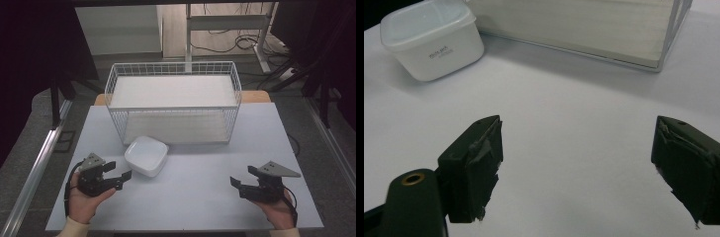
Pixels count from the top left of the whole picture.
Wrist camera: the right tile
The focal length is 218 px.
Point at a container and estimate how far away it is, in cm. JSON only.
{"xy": [431, 37], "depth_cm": 25.5}
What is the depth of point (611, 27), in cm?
29.2
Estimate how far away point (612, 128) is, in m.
0.207
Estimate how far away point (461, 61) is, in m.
0.294
